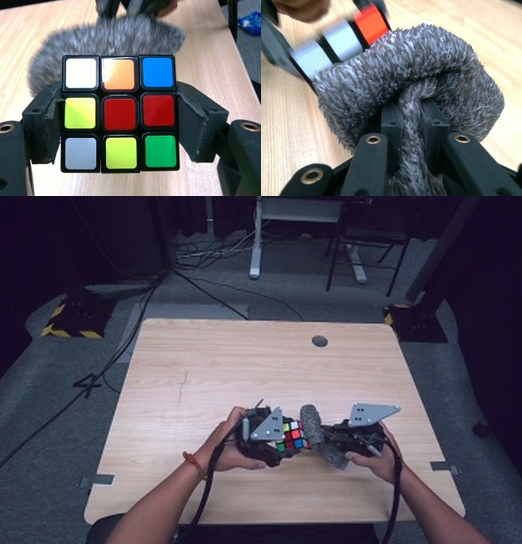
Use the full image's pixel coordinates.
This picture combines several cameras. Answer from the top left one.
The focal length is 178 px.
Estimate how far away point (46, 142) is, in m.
0.07
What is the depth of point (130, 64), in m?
0.09
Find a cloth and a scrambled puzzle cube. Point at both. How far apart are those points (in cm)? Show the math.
Cloth: pixel (107, 40), depth: about 12.7 cm
Scrambled puzzle cube: pixel (120, 112), depth: about 8.7 cm
Difference across the image: about 4.8 cm
Depth difference = 12.7 - 8.7 = 4.0 cm
Distance = sqrt(difference across the image^2 + depth difference^2) = sqrt(4.8^2 + 4.0^2) = 6.2 cm
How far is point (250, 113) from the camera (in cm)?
19.1
